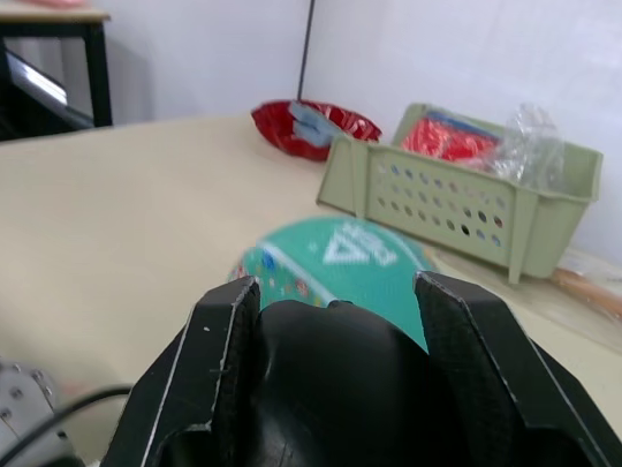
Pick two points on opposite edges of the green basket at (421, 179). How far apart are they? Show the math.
True size ~ 29.0 cm
Endpoints: (330, 154), (577, 223)
Size in the image = sqrt((577 - 330)**2 + (223 - 154)**2) = 256 px
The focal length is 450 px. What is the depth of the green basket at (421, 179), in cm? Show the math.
Distance = focal length * true size / size in the image = 450 * 29.0 / 256 = 51.0 cm
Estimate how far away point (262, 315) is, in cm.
8.6
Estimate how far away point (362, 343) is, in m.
0.08
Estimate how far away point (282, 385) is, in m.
0.07
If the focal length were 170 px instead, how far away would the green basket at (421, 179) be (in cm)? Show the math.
Distance = focal length * true size / size in the image = 170 * 29.0 / 256 = 19.3 cm
